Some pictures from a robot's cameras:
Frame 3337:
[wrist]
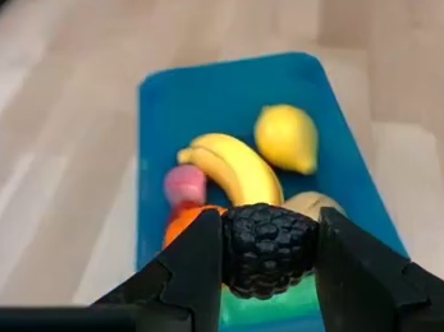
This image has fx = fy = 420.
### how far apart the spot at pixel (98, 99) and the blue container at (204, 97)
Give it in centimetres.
13.8 cm

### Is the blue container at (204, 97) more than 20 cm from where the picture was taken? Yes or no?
yes

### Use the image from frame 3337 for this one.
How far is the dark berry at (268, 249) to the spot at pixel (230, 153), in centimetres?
18.4 cm

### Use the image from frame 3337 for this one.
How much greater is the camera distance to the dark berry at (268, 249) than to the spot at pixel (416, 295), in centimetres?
3.0 cm

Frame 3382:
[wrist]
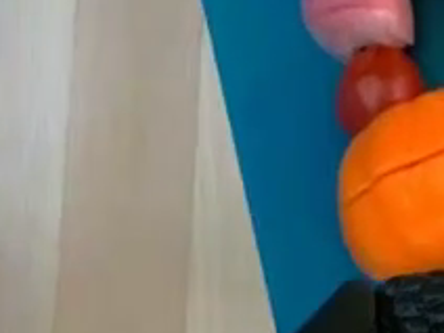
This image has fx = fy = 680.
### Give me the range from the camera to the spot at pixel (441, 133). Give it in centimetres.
12.8 cm

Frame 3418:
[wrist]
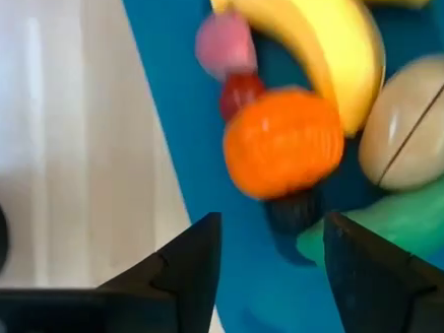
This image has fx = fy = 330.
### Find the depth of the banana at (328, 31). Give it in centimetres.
12.6 cm

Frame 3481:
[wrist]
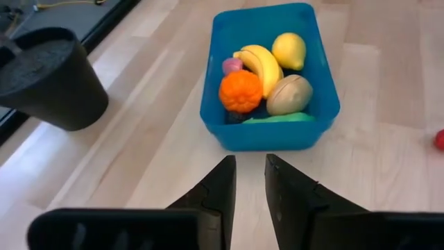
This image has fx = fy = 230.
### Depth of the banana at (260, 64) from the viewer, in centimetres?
27.9 cm

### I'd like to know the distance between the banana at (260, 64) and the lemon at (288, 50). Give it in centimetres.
3.8 cm

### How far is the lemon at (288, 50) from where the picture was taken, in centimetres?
27.5 cm

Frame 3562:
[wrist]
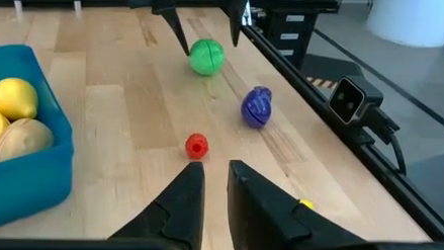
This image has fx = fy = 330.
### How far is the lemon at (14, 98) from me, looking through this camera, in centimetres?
29.3 cm

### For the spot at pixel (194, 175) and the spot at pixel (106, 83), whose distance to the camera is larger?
the spot at pixel (106, 83)

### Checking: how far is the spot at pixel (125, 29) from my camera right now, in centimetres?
55.7 cm

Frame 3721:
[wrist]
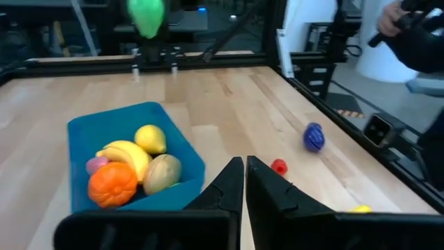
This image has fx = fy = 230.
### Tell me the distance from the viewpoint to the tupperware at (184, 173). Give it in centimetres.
28.8 cm

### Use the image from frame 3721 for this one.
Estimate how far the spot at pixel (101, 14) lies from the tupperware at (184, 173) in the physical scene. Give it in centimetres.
83.8 cm

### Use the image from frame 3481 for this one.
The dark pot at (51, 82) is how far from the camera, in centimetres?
24.0 cm

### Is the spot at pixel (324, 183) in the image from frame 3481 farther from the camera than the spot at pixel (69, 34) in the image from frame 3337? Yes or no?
no

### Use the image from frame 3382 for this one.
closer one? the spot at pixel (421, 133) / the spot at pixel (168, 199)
the spot at pixel (421, 133)

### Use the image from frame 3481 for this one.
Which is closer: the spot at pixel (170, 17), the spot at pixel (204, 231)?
the spot at pixel (204, 231)

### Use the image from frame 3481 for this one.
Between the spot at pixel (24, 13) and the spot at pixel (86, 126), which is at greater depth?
the spot at pixel (24, 13)

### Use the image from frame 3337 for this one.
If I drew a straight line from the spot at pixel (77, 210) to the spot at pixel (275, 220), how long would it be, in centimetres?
23.7 cm

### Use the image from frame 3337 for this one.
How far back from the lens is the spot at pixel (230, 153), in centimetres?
27.4 cm

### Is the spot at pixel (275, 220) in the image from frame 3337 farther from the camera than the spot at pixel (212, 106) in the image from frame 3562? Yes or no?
no

